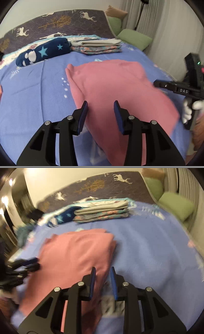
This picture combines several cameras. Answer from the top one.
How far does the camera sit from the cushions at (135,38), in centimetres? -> 92.5
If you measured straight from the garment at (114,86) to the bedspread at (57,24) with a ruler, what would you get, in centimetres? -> 107.5
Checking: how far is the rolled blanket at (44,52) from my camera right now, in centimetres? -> 29.0
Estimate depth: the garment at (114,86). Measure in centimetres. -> 17.2
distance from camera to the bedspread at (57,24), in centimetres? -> 66.9
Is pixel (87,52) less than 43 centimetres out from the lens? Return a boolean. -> True
